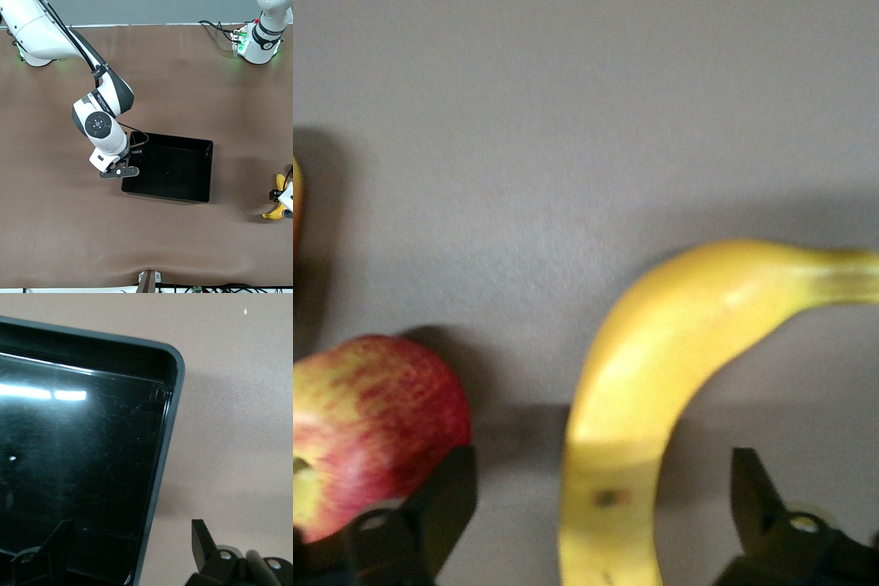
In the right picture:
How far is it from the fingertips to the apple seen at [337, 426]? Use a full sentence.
The apple seen at [337, 426] is located 8.4 cm from the end effector's fingertips.

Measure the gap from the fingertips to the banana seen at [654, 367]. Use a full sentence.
The distance from the fingertips to the banana seen at [654, 367] is 5.0 cm.

